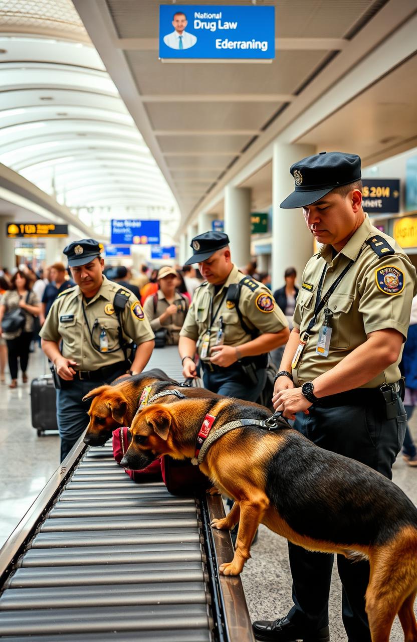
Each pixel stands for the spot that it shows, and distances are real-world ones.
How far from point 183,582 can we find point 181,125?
10.9 metres

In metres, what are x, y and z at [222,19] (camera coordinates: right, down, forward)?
(0.14, -2.96, 5.46)

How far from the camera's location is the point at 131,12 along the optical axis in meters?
6.21

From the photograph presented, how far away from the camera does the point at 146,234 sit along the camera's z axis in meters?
33.4

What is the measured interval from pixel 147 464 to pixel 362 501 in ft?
2.97

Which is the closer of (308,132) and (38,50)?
(308,132)

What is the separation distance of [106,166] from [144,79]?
24.6 meters

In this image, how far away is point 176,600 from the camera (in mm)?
1810

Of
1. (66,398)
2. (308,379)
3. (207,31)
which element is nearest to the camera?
(308,379)

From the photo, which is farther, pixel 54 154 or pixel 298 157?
pixel 54 154

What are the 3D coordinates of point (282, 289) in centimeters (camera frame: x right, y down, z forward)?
(129, -54, 965)

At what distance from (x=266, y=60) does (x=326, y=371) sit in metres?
4.52

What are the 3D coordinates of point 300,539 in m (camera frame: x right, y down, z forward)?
(0.33, 0.79, 2.00)

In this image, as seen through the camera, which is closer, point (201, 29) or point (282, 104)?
point (201, 29)

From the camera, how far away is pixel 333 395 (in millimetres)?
2363

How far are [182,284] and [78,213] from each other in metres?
36.2

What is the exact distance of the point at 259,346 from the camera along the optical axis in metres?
3.91

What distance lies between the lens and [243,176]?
1653cm

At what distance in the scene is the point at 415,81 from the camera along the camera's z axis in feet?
23.9

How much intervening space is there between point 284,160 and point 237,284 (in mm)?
8260

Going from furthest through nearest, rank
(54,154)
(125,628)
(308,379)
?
(54,154), (308,379), (125,628)

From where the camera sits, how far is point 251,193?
1880 centimetres

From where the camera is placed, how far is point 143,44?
7.10m
